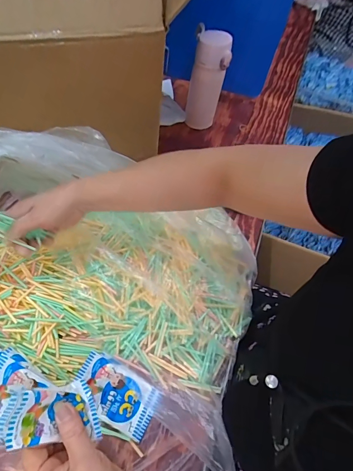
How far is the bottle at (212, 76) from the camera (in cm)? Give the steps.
Edges: (216, 29), (201, 129)
Physical size ≈ 21.2 cm
Apparent size = √((216 - 201)² + (129 - 29)²) = 101 px
Focal length ≈ 320 px
Depth = focal length · physical size / apparent size = 320 · 21.2 / 101 = 67.2 cm
